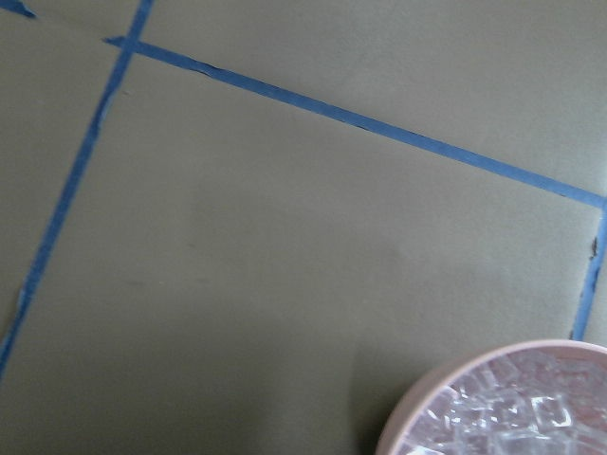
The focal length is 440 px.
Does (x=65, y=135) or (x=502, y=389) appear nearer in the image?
(x=502, y=389)

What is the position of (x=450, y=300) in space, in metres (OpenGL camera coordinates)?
(0.113, -0.058, -0.341)

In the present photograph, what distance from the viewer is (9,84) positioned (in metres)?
0.33

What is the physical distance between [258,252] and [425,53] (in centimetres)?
21.0

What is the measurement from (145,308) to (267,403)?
115 mm

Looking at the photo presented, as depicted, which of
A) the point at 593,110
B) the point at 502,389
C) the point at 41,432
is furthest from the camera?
the point at 593,110

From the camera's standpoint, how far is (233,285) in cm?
33.0

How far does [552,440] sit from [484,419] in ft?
0.14

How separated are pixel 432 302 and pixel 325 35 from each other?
0.747 feet

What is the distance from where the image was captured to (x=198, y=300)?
0.33 metres

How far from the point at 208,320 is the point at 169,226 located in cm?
7.7

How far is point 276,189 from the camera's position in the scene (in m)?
0.34

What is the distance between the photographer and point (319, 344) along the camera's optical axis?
33.2 cm

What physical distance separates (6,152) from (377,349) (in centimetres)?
31.6

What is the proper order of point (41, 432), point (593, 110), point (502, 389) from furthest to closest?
1. point (593, 110)
2. point (41, 432)
3. point (502, 389)

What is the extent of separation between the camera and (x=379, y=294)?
338 millimetres

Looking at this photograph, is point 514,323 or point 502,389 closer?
point 502,389

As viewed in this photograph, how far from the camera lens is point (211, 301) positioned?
1.077ft

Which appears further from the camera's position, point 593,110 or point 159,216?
point 593,110

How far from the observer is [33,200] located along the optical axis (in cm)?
32.4

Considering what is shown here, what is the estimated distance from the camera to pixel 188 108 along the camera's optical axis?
13.31 inches

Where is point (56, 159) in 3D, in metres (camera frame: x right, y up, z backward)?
(-0.186, 0.050, -0.328)

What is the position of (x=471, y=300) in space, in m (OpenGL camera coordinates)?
(0.131, -0.059, -0.343)
